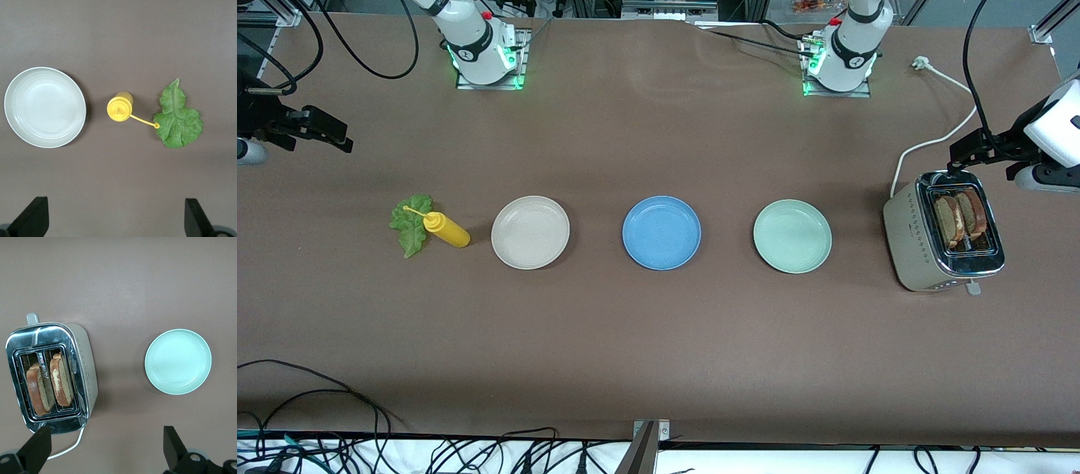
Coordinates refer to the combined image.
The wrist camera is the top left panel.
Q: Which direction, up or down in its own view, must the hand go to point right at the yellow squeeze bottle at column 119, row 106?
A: Up.
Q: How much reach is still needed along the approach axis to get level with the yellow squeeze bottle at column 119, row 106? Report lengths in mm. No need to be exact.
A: Around 265 millimeters.
